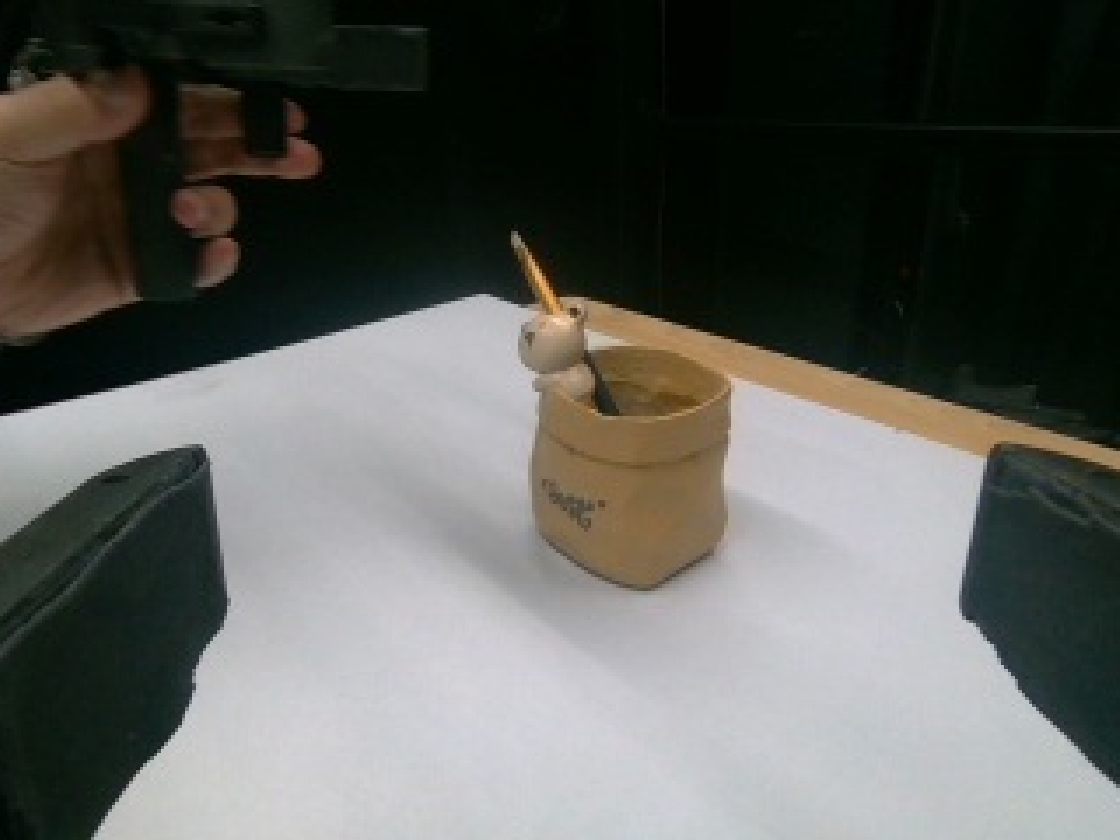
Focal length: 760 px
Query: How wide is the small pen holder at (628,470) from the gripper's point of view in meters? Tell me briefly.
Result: I'd put it at 0.076 m.
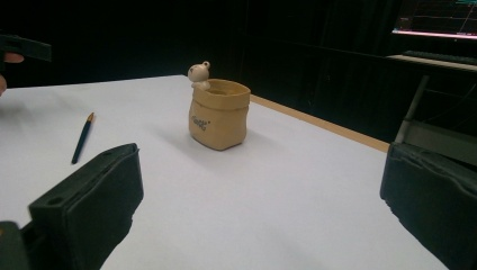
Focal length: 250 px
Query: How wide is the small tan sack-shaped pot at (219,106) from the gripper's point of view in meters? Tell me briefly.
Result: I'd put it at 0.077 m.
